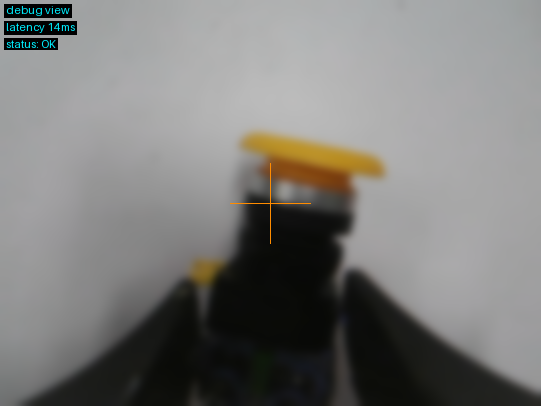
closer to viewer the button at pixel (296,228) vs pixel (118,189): The button at pixel (296,228).
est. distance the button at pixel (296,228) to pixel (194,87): 6 cm.
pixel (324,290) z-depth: 11 cm.
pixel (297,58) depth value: 14 cm.
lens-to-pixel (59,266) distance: 14 cm.
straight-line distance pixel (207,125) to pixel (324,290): 7 cm.
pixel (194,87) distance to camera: 14 cm.
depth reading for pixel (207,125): 14 cm.
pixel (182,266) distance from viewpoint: 14 cm.
